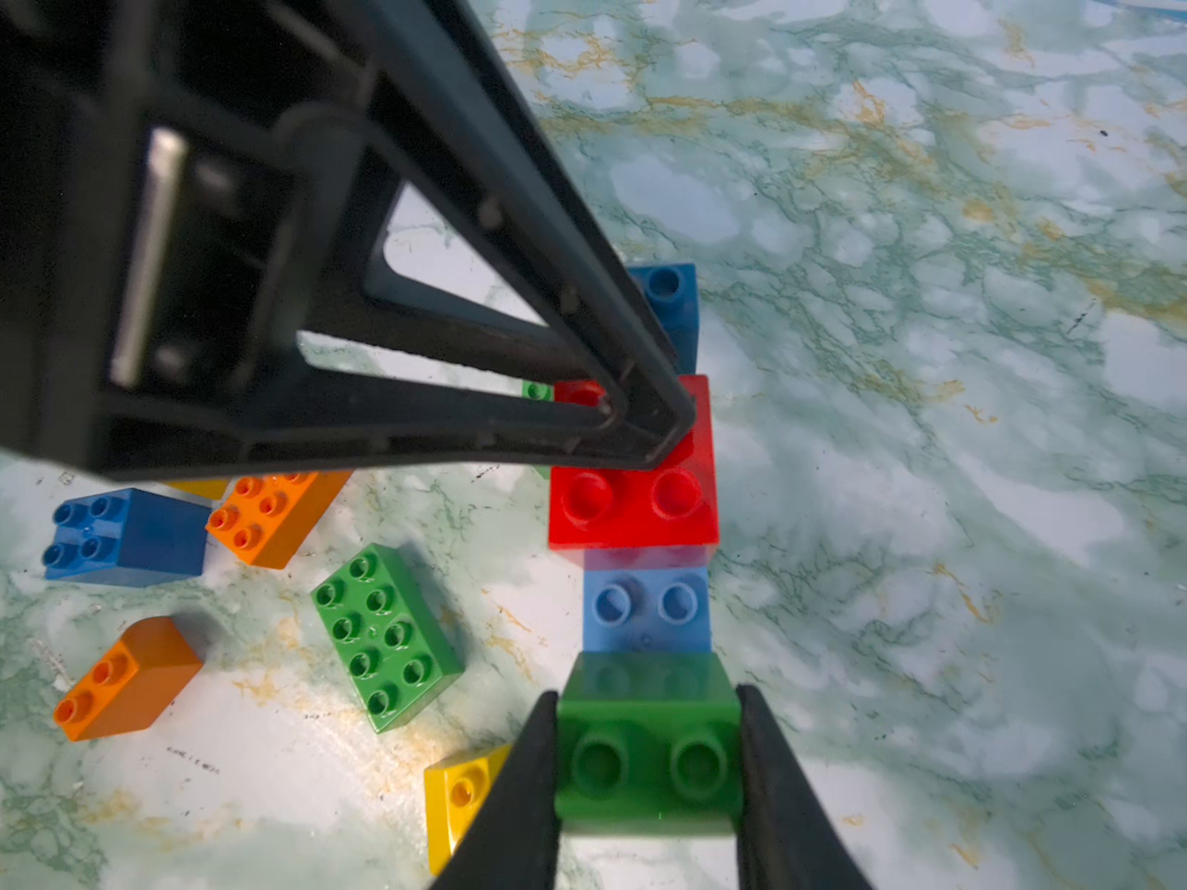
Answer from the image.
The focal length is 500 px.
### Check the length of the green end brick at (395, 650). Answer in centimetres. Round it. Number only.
6

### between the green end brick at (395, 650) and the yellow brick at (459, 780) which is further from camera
green end brick

